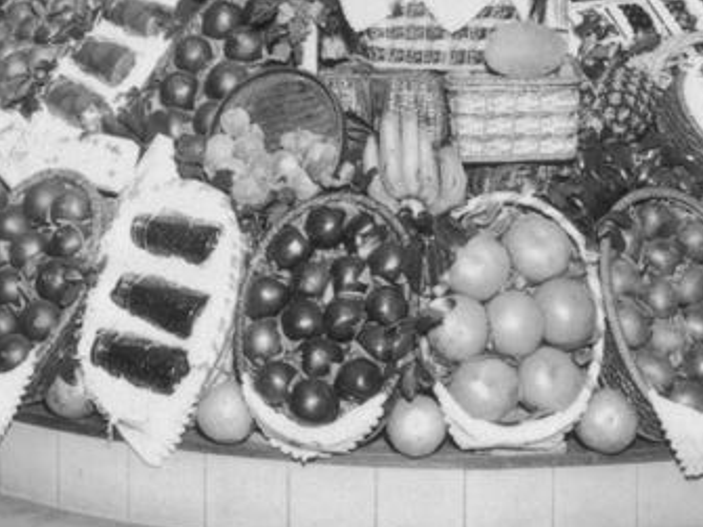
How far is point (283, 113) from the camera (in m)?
4.883
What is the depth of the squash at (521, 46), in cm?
493.8
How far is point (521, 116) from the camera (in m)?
4.887
